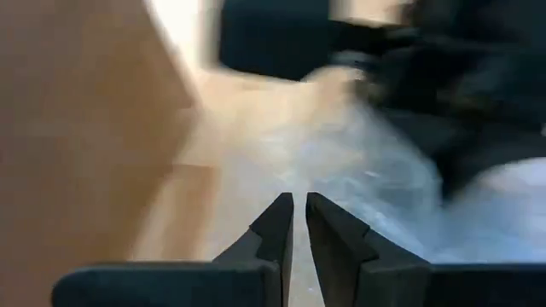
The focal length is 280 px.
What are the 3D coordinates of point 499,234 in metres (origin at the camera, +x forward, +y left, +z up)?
(0.231, -0.189, -0.066)

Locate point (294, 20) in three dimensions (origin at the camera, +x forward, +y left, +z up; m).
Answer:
(0.087, -0.006, 0.043)

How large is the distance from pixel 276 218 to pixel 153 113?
0.627 feet

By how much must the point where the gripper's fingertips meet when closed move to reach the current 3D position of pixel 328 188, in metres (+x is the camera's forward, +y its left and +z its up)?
(0.144, -0.038, -0.011)

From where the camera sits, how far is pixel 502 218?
0.236 meters

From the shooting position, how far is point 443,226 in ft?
0.771

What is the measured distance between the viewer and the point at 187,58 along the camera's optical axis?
13.75 inches

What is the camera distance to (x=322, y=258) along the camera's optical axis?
0.083 metres

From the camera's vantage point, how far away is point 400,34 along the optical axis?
116 mm

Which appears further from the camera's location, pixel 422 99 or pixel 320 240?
pixel 422 99

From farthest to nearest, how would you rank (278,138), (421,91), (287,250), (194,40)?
(194,40) > (278,138) > (421,91) > (287,250)

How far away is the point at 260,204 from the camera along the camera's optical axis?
0.250m

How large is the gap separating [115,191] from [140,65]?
10.1 centimetres

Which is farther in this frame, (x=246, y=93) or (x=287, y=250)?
(x=246, y=93)

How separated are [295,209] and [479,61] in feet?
0.579

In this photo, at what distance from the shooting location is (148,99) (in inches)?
8.76

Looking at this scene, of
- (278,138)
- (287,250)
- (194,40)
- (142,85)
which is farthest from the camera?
(194,40)

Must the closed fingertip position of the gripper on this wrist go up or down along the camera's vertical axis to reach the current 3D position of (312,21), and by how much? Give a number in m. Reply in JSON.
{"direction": "up", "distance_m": 0.062}

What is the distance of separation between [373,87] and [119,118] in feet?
0.570

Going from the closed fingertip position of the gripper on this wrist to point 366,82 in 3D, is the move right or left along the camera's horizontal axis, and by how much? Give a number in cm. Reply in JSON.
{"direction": "right", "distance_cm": 3.2}

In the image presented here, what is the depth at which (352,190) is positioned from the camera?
249 mm

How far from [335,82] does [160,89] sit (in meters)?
0.190

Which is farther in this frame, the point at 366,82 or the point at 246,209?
the point at 246,209

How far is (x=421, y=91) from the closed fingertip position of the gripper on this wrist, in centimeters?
6.8

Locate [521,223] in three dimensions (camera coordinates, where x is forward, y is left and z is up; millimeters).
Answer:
(233, -210, -57)

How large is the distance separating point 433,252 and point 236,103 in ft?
0.778

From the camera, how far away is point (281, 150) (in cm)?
27.6
